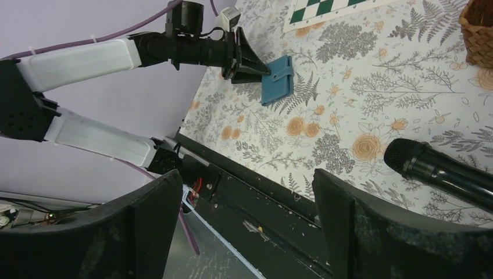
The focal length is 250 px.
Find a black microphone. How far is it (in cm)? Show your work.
Pixel: (442, 171)
Endpoints: (436, 188), (449, 157)
Size in the image = √((449 - 436)² + (188 - 157)²) = 34 px
Real size ≈ 3.7 cm
Depth = focal length · real size / size in the image = 250 · 3.7 / 34 = 27.2 cm
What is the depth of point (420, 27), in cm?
37.7
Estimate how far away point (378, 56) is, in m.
0.411
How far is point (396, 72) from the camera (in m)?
0.380
